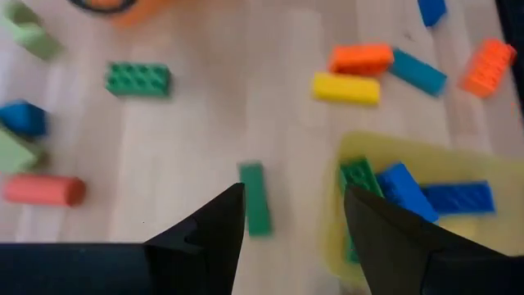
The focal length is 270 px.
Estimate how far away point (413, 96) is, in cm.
31.8
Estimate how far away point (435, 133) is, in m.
0.307
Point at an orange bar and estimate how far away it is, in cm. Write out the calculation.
Pixel: (38, 189)
Edges: (43, 204), (45, 175)
Apparent size = sqrt((45 - 43)^2 + (204 - 175)^2) = 29 px
Actual size: about 2.8 cm
Depth = focal length * actual size / apparent size = 270 * 2.8 / 29 = 26.1 cm
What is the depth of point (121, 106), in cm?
30.6
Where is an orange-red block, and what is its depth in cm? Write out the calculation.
Pixel: (492, 60)
Edges: (472, 93), (502, 42)
Apparent size = sqrt((502 - 472)^2 + (93 - 42)^2) = 59 px
Actual size: about 7.1 cm
Depth = focal length * actual size / apparent size = 270 * 7.1 / 59 = 32.5 cm
